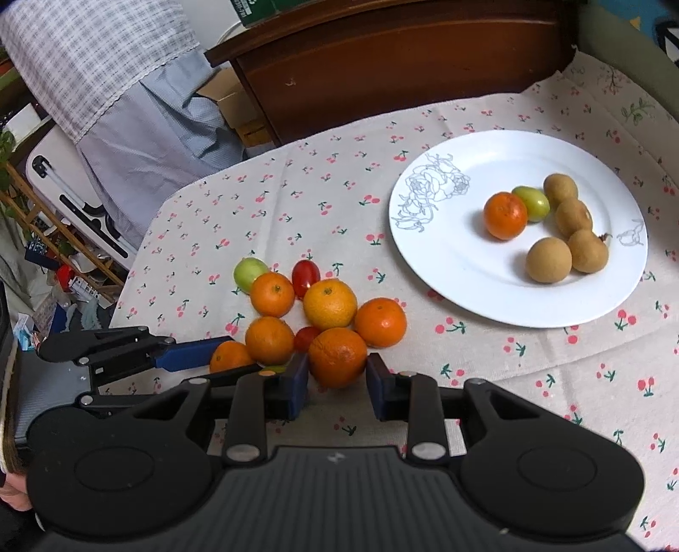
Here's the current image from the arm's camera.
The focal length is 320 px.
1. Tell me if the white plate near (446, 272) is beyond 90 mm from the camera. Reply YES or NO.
YES
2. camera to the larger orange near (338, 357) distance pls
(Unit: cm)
13.9
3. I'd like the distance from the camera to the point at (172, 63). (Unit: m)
0.460
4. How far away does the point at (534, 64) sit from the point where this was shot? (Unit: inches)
10.2
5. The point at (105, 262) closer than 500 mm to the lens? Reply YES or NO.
NO
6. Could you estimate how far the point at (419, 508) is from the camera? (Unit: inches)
1.6
